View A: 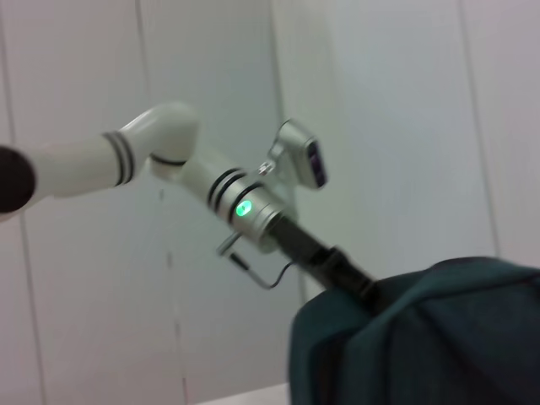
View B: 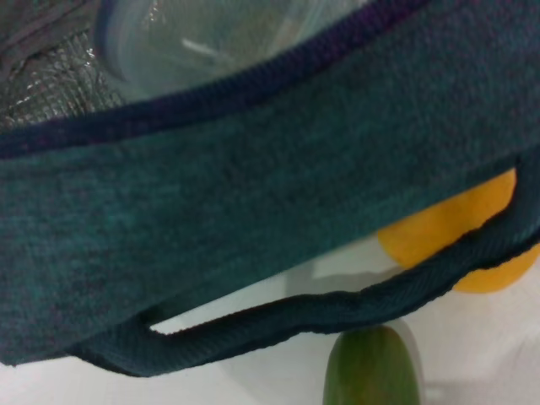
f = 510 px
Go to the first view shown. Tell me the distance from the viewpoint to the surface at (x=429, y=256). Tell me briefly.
Estimated at 2.9ft.
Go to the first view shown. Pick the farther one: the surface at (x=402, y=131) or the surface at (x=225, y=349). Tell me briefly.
That's the surface at (x=225, y=349).
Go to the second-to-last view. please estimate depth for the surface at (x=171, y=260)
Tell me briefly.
The surface at (x=171, y=260) sits about 4.6ft away.
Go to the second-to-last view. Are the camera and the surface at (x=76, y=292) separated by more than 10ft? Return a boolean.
false
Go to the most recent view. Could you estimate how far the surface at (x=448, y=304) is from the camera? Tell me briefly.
Its depth is about 0.8ft.
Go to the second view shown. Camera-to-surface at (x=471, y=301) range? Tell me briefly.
Close to 0.8ft.
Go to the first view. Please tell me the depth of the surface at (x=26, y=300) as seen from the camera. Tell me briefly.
The surface at (x=26, y=300) sits about 4.5ft away.
